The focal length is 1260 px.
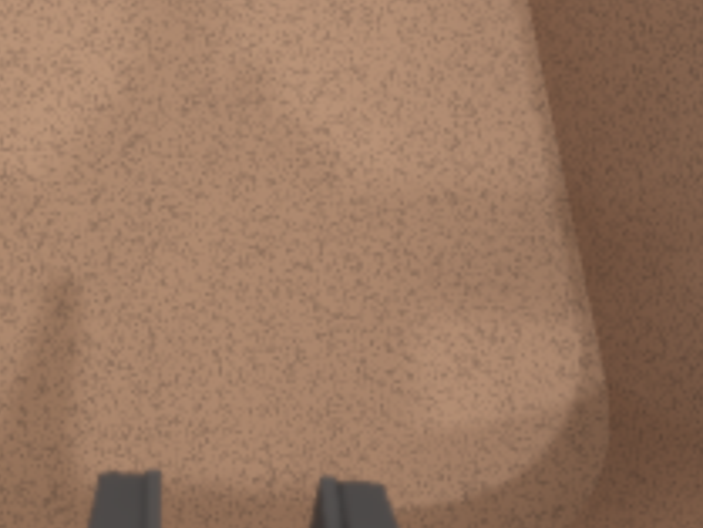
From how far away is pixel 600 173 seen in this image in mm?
258

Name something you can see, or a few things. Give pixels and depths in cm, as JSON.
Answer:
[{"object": "bin", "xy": [163, 196], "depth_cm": 25.3}]

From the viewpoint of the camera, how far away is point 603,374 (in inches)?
10.64

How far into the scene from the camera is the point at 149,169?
25.3 centimetres

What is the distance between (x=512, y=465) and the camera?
26.4cm

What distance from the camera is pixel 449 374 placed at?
263 millimetres
